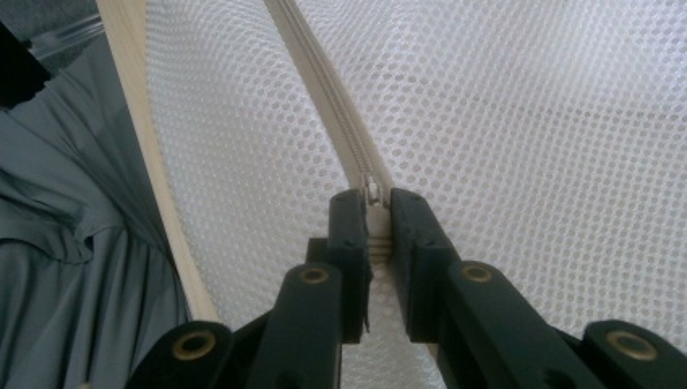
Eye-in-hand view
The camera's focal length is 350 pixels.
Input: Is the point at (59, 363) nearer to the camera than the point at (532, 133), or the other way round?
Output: The point at (532, 133).
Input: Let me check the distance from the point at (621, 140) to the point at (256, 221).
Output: 0.171 m.
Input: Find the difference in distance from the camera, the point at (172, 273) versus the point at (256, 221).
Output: 0.134 m.
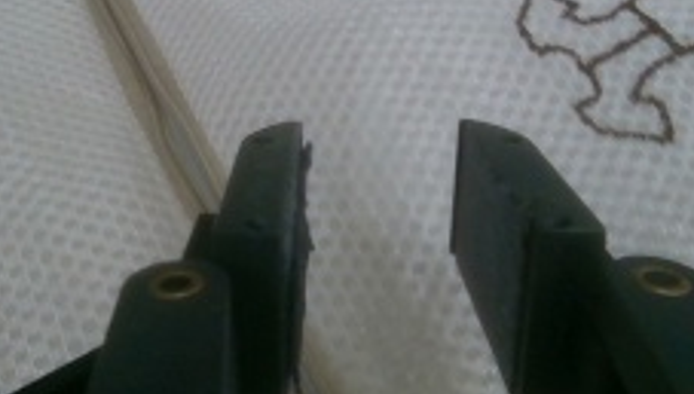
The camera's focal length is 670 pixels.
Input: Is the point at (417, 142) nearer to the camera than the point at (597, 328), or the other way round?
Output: The point at (597, 328).
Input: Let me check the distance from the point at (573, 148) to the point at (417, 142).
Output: 0.038 m.
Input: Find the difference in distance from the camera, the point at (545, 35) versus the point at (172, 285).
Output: 0.109 m.
